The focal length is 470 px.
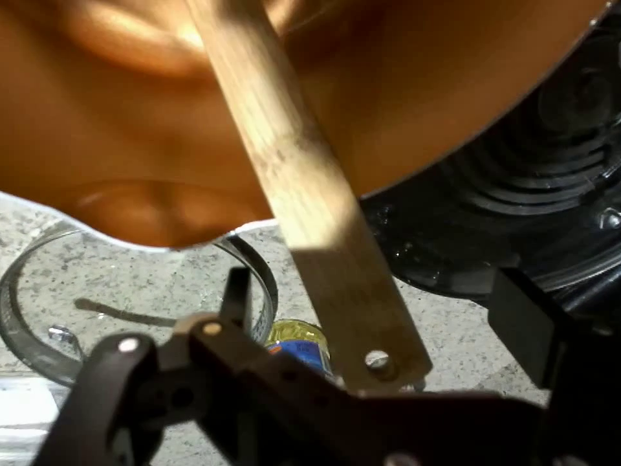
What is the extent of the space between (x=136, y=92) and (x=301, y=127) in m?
0.107

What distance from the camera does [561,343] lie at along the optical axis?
0.107 meters

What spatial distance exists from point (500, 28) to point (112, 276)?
34.5 centimetres

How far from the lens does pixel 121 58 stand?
22.1 centimetres

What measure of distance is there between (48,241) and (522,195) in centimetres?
34.1

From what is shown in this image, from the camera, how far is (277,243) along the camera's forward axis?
0.400 m

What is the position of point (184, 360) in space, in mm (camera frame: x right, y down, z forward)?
(-29, 30, 109)

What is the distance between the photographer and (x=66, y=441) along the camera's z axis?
3.13 inches

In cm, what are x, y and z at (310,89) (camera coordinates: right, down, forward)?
(0.0, -6.4, 21.4)

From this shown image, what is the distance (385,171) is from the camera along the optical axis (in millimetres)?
151

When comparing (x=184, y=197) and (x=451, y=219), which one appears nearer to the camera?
(x=184, y=197)

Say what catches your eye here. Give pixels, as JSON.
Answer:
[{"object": "yellow-topped jar", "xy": [301, 343]}]

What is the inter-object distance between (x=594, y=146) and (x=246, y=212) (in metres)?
0.270

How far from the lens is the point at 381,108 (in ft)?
0.578

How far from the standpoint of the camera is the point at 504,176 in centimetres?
32.9

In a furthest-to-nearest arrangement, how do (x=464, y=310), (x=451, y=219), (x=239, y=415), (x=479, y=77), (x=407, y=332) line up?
(x=464, y=310) > (x=451, y=219) > (x=479, y=77) > (x=407, y=332) > (x=239, y=415)

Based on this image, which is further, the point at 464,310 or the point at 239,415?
the point at 464,310

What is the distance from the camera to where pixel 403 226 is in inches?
13.88
